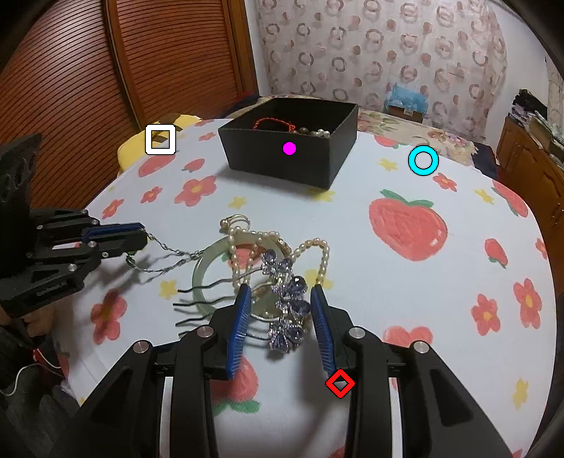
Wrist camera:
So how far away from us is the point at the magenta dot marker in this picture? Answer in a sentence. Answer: The distance from the camera to the point at the magenta dot marker is 19.3 centimetres.
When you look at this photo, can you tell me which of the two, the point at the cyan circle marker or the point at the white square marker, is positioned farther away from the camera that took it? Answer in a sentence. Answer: Given the point at the cyan circle marker and the point at the white square marker, the farther one from the lens is the point at the white square marker.
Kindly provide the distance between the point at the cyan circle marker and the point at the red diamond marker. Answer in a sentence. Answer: The distance from the point at the cyan circle marker to the point at the red diamond marker is 27.8 centimetres.
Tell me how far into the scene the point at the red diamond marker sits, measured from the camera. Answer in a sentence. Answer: In camera coordinates, the point at the red diamond marker has a depth of 10.3 centimetres.
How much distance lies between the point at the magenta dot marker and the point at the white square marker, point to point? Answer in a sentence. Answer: As the crow flies, the point at the magenta dot marker to the point at the white square marker is 63.4 centimetres.
